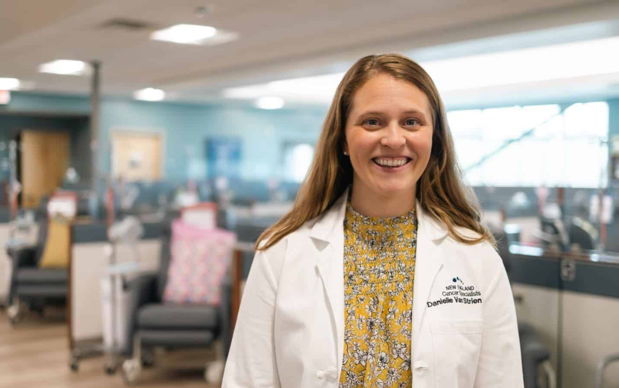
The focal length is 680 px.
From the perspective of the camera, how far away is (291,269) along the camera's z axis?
135 cm

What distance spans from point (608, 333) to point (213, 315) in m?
2.56

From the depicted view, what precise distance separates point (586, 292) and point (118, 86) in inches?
395

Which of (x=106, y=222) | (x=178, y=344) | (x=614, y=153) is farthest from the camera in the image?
(x=106, y=222)

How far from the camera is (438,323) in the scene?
4.22 ft

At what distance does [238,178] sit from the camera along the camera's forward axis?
1357 centimetres

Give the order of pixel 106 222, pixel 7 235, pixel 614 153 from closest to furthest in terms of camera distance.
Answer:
pixel 614 153, pixel 106 222, pixel 7 235

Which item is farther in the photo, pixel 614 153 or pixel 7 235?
pixel 7 235

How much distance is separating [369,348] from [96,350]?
4.13 metres

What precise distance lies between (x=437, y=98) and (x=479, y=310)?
16.8 inches

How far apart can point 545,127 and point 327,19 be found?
2885mm

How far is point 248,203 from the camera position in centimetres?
891

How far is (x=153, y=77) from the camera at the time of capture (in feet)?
34.9

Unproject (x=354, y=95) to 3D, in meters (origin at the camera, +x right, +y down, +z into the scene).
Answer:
(0.09, -0.20, 1.35)

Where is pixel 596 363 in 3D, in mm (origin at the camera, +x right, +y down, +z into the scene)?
(1126, 663, 2652)

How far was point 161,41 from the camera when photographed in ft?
24.7

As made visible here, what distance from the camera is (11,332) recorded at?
603cm

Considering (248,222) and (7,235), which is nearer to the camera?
(248,222)

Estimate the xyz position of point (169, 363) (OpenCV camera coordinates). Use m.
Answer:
(-1.05, 1.28, 5.08)

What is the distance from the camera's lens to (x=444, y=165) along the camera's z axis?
143 cm

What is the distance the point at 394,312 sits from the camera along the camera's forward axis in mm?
1328

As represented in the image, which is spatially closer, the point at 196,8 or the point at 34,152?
the point at 196,8

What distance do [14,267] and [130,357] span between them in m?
2.23
